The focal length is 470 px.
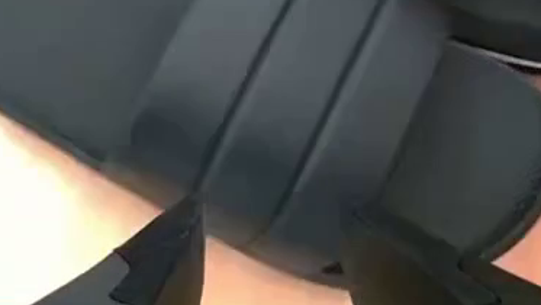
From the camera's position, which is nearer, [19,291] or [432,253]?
[432,253]

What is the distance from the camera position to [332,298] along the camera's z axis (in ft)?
0.592

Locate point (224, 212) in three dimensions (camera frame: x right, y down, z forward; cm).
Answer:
(-1.4, 1.8, 14.0)

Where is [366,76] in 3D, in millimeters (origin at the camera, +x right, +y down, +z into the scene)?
(27, -22, 138)

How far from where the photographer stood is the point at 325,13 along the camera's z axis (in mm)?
138

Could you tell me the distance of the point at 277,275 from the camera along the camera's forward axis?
17.9 cm

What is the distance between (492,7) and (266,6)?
10.5 cm

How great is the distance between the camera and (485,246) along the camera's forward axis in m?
0.163

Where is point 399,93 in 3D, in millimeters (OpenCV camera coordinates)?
(37, -17, 141)

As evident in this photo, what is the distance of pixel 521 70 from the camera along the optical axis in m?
0.203

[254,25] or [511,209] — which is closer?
[254,25]

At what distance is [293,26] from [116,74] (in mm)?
64

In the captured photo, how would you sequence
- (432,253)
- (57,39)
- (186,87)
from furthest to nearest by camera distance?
(57,39)
(186,87)
(432,253)

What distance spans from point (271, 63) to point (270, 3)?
0.058 feet

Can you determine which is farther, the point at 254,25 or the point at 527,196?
the point at 527,196

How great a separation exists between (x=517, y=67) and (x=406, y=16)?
8.3cm

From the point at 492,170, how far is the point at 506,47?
5.6 centimetres

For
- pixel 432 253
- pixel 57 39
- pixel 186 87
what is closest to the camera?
pixel 432 253

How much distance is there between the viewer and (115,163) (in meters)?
0.142

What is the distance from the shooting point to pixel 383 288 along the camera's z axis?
8.4 cm

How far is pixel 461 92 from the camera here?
0.570ft

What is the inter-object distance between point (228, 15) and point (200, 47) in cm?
1.2

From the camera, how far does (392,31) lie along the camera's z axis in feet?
0.465
